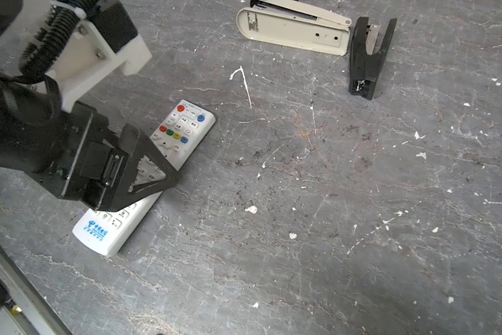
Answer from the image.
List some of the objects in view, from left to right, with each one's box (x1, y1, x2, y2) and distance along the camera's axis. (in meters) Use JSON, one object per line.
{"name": "white remote control", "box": [72, 100, 215, 256], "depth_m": 0.266}
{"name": "black plastic clip", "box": [349, 16, 397, 100], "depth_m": 0.308}

